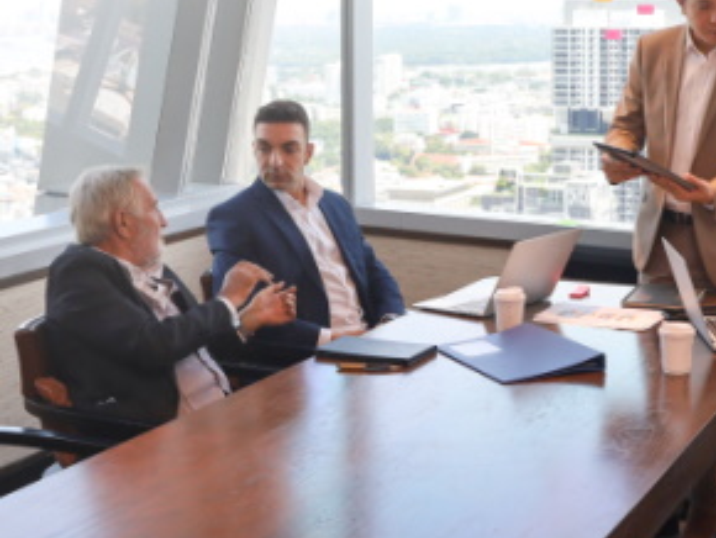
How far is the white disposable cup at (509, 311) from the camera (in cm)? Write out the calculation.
Opposite edges: (509, 286), (509, 328)
True span across the view ≈ 11.2 cm
Span in the image = 328 − 286 = 42 px
Focal length ≈ 1320 px
Depth = focal length × true span / span in the image = 1320 × 11.2 / 42 = 352.0 cm
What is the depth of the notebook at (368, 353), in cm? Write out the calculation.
Opposite edges: (318, 346), (432, 355)
True span across the view ≈ 28.1 cm
Span in the image = √((432 − 318)² + (355 − 346)²) = 114 px
Depth = focal length × true span / span in the image = 1320 × 28.1 / 114 = 325.4 cm
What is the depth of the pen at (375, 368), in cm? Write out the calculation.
Opposite edges: (337, 367), (405, 369)
True span across the view ≈ 16.2 cm
Span in the image = √((405 − 337)² + (369 − 367)²) = 68 px
Depth = focal length × true span / span in the image = 1320 × 16.2 / 68 = 314.5 cm
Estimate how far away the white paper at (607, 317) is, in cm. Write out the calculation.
Opposite edges: (540, 311), (661, 322)
True span across the view ≈ 33.7 cm
Span in the image = √((661 − 540)² + (322 − 311)²) = 121 px
Depth = focal length × true span / span in the image = 1320 × 33.7 / 121 = 367.6 cm
